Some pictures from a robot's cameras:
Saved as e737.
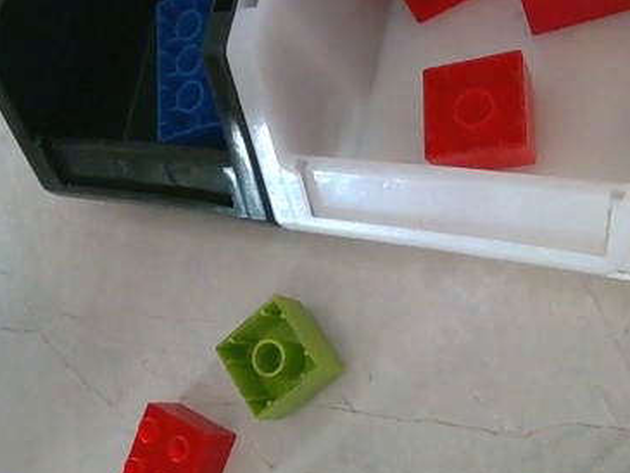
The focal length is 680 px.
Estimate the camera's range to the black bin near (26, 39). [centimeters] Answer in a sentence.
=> The camera is separated from the black bin near (26, 39) by 26.3 centimetres.
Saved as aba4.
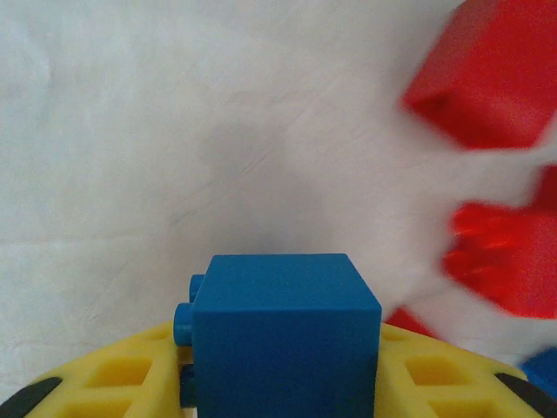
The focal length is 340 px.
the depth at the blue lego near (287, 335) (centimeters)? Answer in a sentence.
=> The distance from the camera to the blue lego near (287, 335) is 6.9 centimetres.
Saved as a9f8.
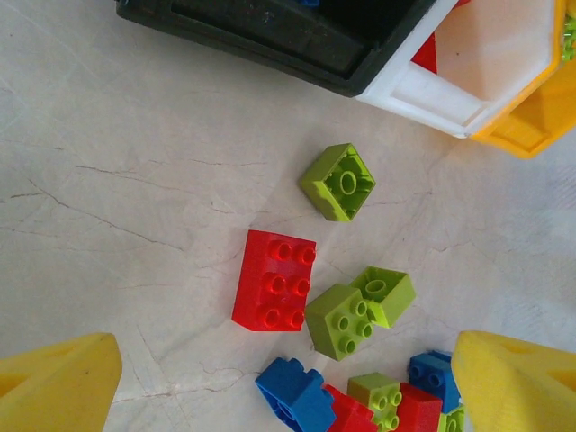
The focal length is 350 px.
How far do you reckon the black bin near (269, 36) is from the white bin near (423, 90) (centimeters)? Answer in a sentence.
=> As the crow flies, the black bin near (269, 36) to the white bin near (423, 90) is 10.4 centimetres.
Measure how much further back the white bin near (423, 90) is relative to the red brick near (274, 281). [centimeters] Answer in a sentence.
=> Measured from the camera, the white bin near (423, 90) sits behind the red brick near (274, 281) by 3.1 centimetres.
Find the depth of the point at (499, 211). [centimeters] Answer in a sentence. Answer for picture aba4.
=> From where the picture was taken, the point at (499, 211) is about 10.6 centimetres away.
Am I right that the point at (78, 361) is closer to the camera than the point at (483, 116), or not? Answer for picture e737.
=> Nope.
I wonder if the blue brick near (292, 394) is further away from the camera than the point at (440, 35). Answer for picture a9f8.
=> Nope.
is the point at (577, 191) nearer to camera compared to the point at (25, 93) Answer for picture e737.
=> Yep.
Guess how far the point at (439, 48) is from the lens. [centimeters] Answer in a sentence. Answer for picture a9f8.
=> In camera coordinates, the point at (439, 48) has a depth of 27.1 centimetres.
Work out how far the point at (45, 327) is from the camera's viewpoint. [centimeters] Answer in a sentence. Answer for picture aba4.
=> Along the camera's viewing axis, the point at (45, 327) is 12.0 centimetres out.
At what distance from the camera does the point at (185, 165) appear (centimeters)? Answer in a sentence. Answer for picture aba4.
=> Relative to the camera, the point at (185, 165) sits at a depth of 11.5 centimetres.
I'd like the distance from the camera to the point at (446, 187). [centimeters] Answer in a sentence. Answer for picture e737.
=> The depth at the point at (446, 187) is 19.5 centimetres.
